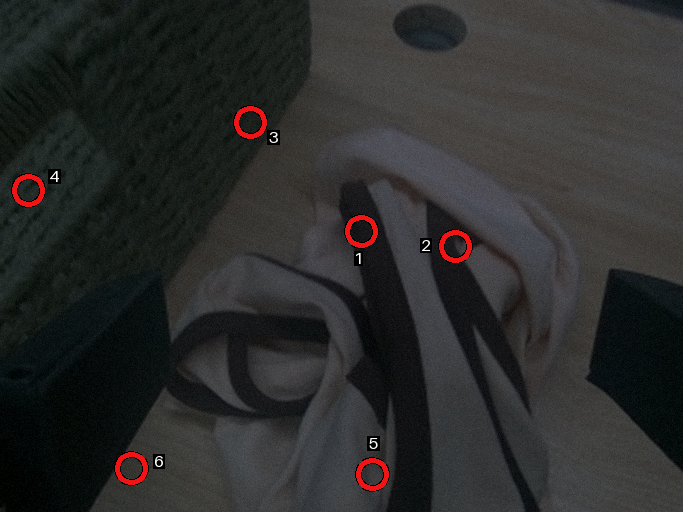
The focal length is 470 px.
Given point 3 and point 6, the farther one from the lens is point 3.
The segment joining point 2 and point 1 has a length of 1.3 inches.
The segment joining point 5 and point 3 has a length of 7.0 inches.
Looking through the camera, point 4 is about 5.3 inches away.
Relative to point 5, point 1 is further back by 1.8 inches.
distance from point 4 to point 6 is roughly 4.5 inches
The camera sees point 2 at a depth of 6.6 inches.
